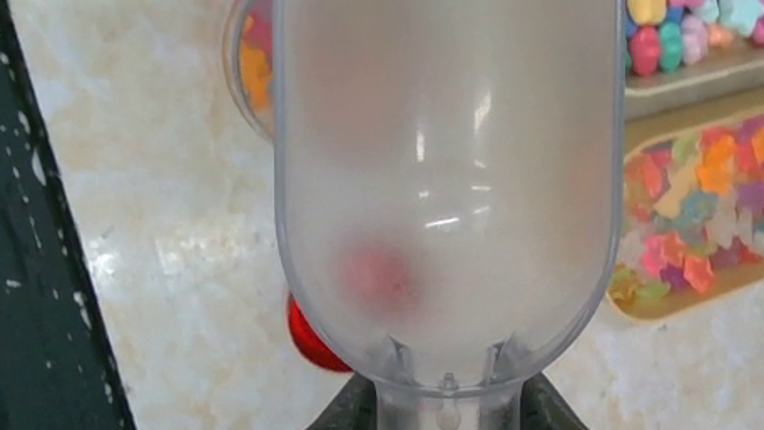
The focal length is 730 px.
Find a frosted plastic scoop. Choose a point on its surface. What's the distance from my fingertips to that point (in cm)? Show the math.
Where the fingertips would meet: pixel (454, 379), depth ≈ 14.9 cm
Frosted plastic scoop: pixel (450, 40), depth ≈ 11.4 cm
Forward = object depth − fingertip depth = 11.4 − 14.9 = -3.5 cm
Right of the fingertips ≈ 0.0 cm
Down from the fingertips ≈ -5.8 cm
Straight-line distance = √(forward² + right² + down²) = √((-3.5)² + 0.0² + (-5.8)²) = 6.8 cm
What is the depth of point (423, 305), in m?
0.118
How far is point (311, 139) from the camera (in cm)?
11.8
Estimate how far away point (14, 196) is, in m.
0.289
